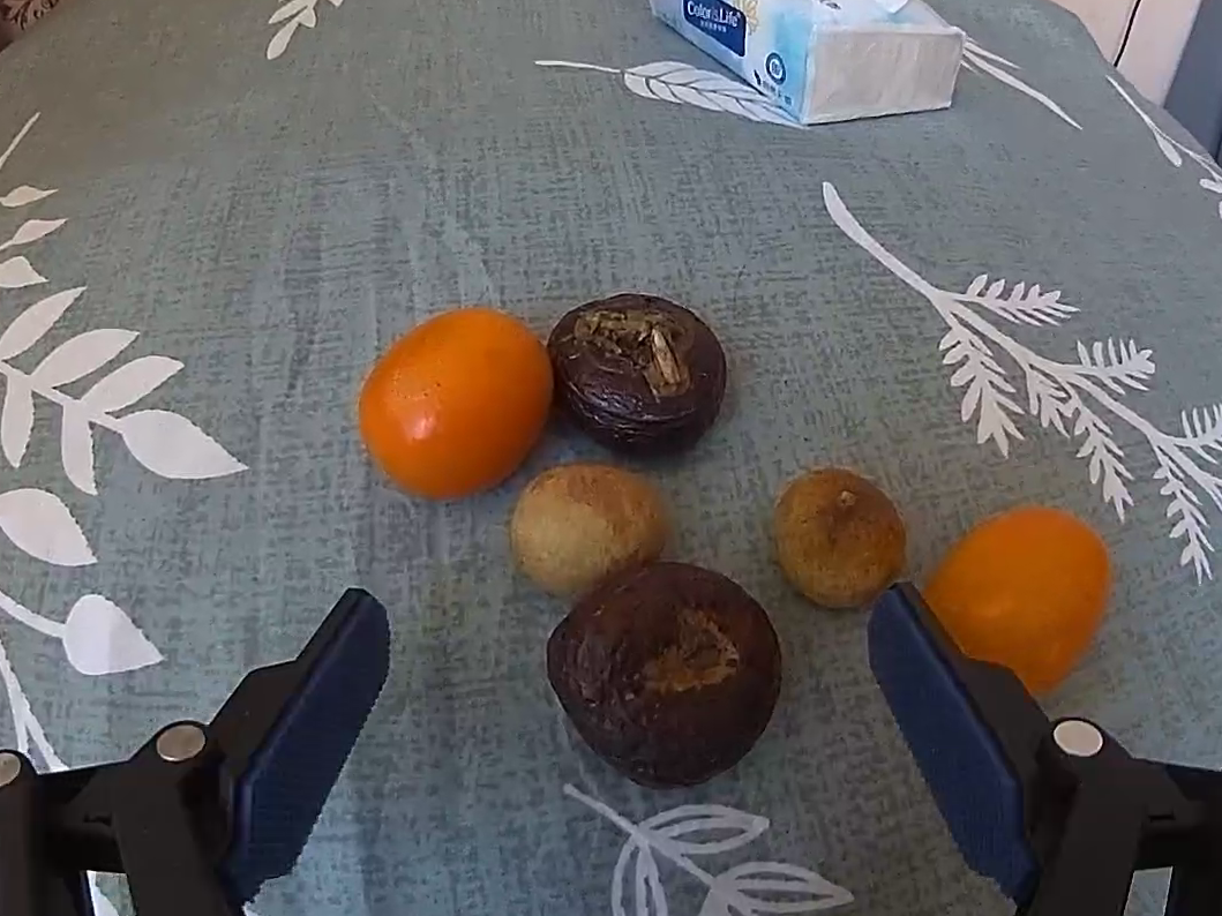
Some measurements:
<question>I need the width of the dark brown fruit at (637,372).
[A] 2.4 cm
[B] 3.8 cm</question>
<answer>[B]</answer>
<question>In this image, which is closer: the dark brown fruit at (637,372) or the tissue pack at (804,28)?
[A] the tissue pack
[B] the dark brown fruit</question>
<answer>[B]</answer>
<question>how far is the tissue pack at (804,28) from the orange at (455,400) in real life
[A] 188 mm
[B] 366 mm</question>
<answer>[A]</answer>
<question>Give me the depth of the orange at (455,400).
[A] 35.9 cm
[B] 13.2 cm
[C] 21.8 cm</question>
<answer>[B]</answer>
